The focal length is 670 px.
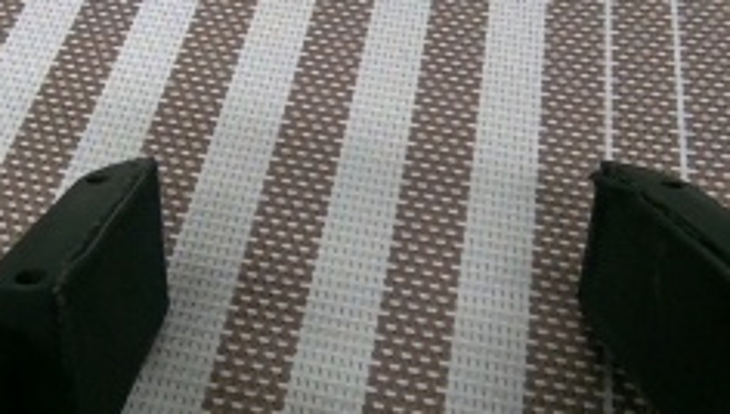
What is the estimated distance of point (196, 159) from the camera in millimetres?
116

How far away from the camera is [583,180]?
0.12 m

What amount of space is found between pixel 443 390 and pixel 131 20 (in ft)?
0.30

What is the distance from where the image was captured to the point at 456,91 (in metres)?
0.13

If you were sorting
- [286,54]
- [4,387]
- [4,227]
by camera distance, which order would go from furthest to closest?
1. [286,54]
2. [4,227]
3. [4,387]

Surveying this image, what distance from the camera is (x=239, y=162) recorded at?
4.56 inches

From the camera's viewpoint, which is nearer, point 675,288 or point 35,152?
point 675,288

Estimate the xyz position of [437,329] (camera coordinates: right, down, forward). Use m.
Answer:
(0.011, 0.019, 0.105)

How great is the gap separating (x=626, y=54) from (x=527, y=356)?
6.6 cm

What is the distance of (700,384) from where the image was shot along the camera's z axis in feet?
0.24

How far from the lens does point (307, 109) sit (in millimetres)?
122

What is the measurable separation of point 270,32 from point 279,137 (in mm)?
25

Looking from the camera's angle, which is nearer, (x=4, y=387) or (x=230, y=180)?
(x=4, y=387)

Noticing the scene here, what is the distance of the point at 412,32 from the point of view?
0.13 m

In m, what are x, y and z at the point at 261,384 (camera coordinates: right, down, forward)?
(-0.015, 0.026, 0.099)

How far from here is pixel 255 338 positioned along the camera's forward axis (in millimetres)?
102

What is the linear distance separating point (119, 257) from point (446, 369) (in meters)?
0.05

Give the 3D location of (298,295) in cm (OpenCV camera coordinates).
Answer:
(-1.1, 1.4, 10.6)

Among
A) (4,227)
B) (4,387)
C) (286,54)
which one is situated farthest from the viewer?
(286,54)

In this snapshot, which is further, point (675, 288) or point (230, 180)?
point (230, 180)

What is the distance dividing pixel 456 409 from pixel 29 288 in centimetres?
6.3

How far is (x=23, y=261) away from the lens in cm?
6.4
